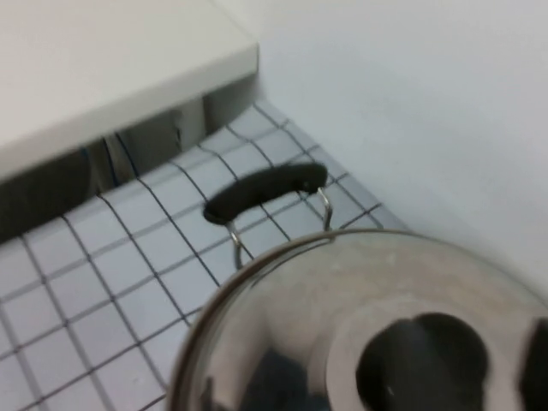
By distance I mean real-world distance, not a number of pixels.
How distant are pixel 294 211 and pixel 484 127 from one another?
19.6cm

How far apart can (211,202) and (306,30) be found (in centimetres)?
25.3

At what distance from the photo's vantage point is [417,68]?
0.400 meters

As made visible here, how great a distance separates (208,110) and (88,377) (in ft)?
1.222

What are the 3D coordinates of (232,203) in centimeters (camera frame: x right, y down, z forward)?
(-2.3, -0.8, 30.4)

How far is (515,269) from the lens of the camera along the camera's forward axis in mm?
419

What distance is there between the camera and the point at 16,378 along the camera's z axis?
40.2cm

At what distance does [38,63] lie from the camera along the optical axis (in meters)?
0.514

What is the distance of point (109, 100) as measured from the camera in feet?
1.596

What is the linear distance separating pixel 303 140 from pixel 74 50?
252 millimetres

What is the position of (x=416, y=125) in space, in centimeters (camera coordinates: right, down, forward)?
(12.0, -7.6, 43.4)

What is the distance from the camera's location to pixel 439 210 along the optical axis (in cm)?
45.9

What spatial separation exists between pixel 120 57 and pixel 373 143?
26.7cm

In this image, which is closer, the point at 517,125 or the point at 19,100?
the point at 517,125

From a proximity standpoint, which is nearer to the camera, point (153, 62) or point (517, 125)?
point (517, 125)

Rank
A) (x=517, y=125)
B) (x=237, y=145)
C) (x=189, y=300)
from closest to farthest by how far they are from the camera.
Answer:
(x=517, y=125), (x=189, y=300), (x=237, y=145)

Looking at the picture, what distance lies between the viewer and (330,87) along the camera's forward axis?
0.506 metres

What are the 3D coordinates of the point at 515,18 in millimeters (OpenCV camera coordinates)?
(146, -119, 315)

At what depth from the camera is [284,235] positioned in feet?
1.612

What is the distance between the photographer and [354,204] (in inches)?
20.32

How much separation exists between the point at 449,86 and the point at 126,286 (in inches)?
12.12

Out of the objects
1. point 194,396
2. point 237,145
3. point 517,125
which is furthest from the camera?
point 237,145

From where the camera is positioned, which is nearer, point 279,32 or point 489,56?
point 489,56
